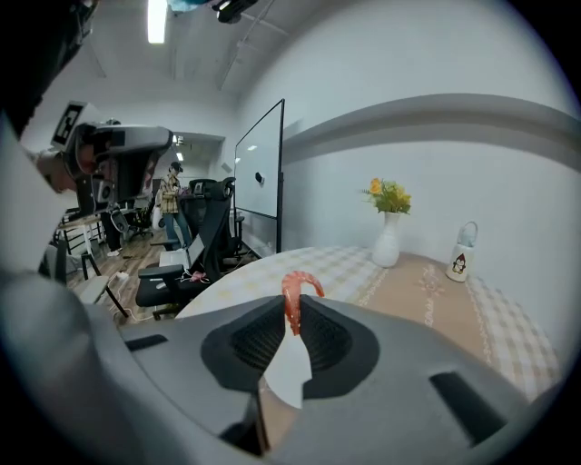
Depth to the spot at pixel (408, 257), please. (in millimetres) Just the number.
529

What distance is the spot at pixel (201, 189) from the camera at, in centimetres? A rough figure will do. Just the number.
105

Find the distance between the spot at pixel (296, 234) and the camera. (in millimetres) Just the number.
1355

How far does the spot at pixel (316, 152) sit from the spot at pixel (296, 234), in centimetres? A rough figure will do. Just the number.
77

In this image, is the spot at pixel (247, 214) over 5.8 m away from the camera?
No.

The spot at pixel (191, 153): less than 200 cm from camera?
No.

